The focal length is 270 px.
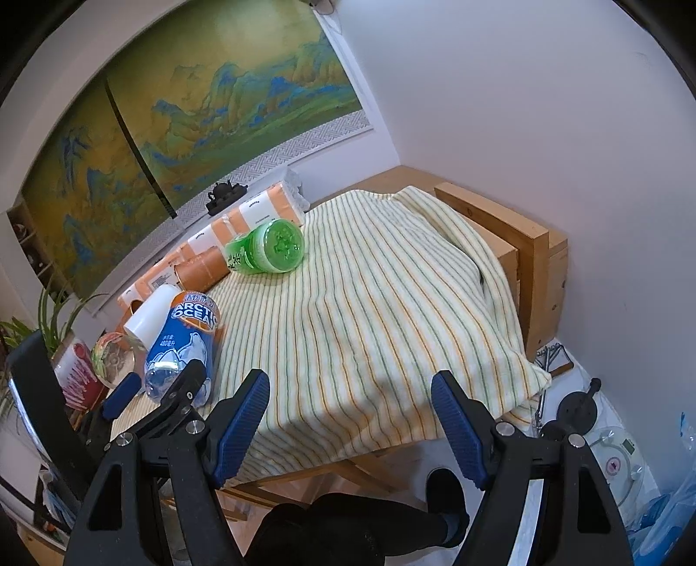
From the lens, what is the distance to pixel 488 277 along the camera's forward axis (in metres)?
0.221

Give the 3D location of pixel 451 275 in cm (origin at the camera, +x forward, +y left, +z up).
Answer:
(20.5, -8.2, 2.1)

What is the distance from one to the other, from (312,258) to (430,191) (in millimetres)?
1023

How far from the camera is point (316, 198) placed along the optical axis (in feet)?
5.745

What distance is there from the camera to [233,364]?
23.9 cm

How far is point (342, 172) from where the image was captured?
5.535 ft

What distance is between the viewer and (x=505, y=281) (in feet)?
0.726

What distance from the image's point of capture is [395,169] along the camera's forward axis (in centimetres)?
166.5

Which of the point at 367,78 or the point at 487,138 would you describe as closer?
the point at 487,138

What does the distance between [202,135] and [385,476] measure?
202.2 centimetres

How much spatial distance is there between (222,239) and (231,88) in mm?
1558

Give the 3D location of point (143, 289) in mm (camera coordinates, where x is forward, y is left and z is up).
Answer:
(438, 427, 26)

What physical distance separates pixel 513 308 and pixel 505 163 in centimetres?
78.7

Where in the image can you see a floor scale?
(618, 457)

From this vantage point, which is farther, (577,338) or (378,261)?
(577,338)

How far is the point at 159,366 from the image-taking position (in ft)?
0.579

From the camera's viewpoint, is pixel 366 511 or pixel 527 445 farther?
pixel 366 511

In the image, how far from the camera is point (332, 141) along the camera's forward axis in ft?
5.104

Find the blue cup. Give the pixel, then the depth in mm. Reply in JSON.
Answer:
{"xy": [187, 340], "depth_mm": 209}
